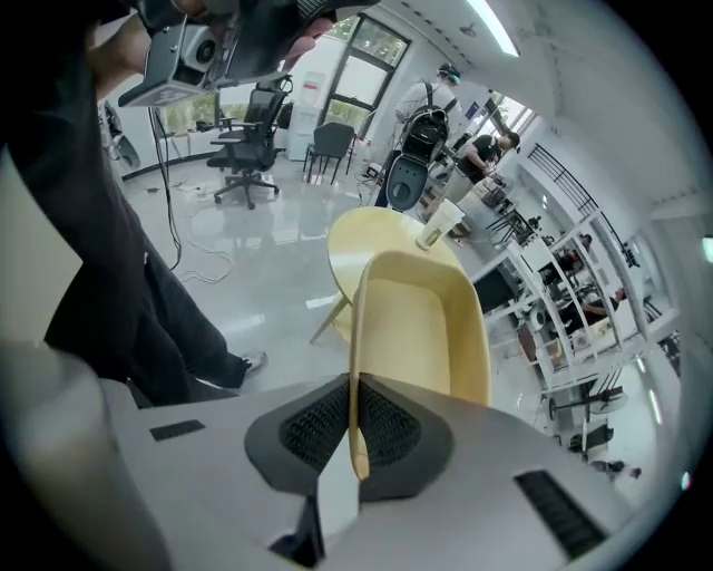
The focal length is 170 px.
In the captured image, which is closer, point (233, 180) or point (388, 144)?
point (233, 180)

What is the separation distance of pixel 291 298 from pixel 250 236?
2.202 feet

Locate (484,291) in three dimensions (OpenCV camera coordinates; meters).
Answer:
(1.494, 0.022, 1.678)

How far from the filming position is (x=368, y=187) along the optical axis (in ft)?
7.881

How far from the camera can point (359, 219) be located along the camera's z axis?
0.587 m

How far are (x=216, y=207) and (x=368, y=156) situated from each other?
251.0 cm

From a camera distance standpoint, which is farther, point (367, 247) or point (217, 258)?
point (217, 258)

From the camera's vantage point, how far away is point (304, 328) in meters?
1.026

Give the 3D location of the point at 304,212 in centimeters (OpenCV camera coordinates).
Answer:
(-52.9, -79.6, 159.6)

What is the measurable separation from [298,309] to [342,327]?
0.407 m

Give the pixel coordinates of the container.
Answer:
(429, 335)

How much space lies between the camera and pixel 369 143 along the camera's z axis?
230.9 centimetres

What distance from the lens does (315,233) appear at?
58.71 inches

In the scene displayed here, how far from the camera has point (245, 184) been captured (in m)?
1.310

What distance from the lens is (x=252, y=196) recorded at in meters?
1.460

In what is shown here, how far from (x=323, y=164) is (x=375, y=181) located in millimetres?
887

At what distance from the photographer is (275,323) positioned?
38.29 inches

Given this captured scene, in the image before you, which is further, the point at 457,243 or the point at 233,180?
the point at 457,243
